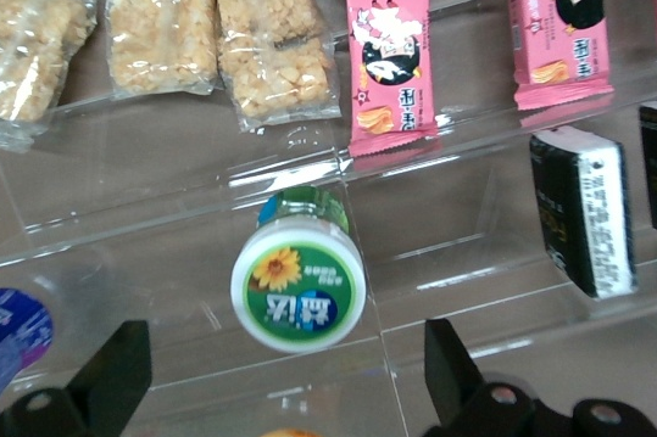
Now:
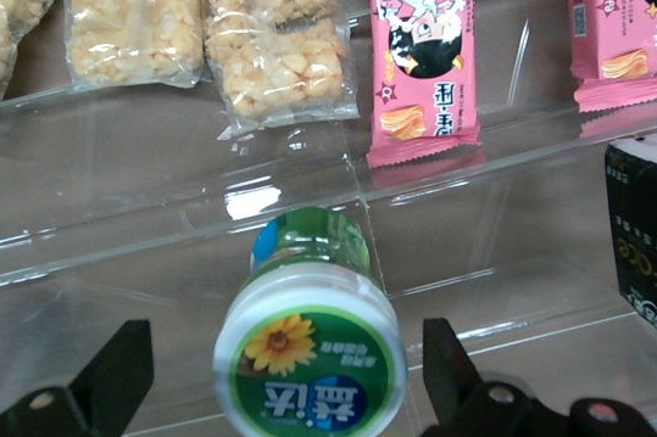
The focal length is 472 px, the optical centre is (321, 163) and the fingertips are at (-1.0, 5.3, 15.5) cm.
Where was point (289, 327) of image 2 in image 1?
[283, 256]
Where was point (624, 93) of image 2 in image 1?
[554, 94]
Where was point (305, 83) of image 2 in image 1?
[298, 90]
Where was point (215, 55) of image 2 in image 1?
[226, 68]
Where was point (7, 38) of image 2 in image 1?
[61, 57]
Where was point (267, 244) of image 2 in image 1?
[269, 211]
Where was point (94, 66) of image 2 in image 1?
[131, 78]
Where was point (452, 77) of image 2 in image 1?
[413, 84]
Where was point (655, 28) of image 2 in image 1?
[572, 43]
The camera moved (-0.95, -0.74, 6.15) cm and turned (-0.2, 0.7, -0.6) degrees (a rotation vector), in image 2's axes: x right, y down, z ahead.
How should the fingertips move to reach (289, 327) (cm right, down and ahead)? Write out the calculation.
Same point in image 1: (283, 256)
Lens distortion: small
Corrected for the turn = (283, 256) rotated by (0.2, -0.7, 0.6) degrees = (276, 254)
Parallax in y = 254 - 327 = -73 px
Pixels from centre = 254 - 163 = 91 px
Depth = (focal length * move down - pixels from centre * move ahead) / parallax = (472 * (-0.74) - 91 * 6.15) / (-73) = (-349.28 - 559.65) / (-73) = -908.93 / (-73) = 12.5 cm
Right of the camera = (x - centre x) * depth / focal length = (289 - 321) * 12.5 / 472 = -0.8 cm
Down from the camera = (y - centre y) * depth / focal length = (327 - 163) * 12.5 / 472 = 4.3 cm
Offset = (right, down, depth) - fingertips = (-0.8, 4.3, 12.5) - (-1.0, 5.3, 15.5) = (0.2, -1.0, -3.0) cm
Between the fingers? maybe
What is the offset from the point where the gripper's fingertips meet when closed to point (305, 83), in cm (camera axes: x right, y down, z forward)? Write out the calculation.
Same point in image 1: (298, 90)
Lens distortion: small
Corrected for the turn = (298, 90) rotated by (0.2, -0.7, 0.6) degrees = (293, 88)
Parallax in x = 293 - 305 = -12 px
Pixels from centre = 293 - 321 = -28 px
Depth = (focal length * move right - pixels from centre * move ahead) / parallax = (472 * (-0.95) - (-28) * 6.15) / (-12) = (-448.4 - (-172.2)) / (-12) = -276.2 / (-12) = 23.0 cm
Right of the camera = (x - centre x) * depth / focal length = (305 - 321) * 23.0 / 472 = -0.8 cm
Down from the camera = (y - centre y) * depth / focal length = (83 - 163) * 23.0 / 472 = -3.9 cm
Offset = (right, down, depth) - fingertips = (-0.8, -3.9, 23.0) - (-1.0, 5.3, 15.5) = (0.2, -9.2, 7.5) cm
Between the fingers? no
